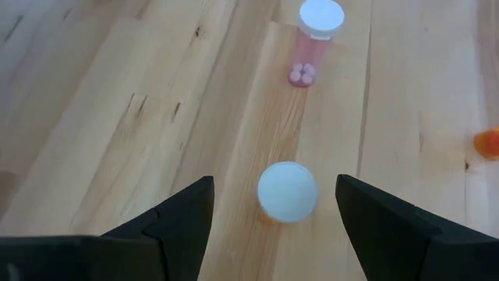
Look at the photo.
Suppose a gust pushed the white cap near (313, 22) leftward in the camera's view. Would that bring it nearer to the orange bottle near (486, 141) side to side?
A. no
B. yes
A
Suppose the small pink bottle near (316, 44) was accidentally set down in the orange bottle near (486, 141)'s spot. To return it, should it go right or left in this view?
A. left
B. right
A
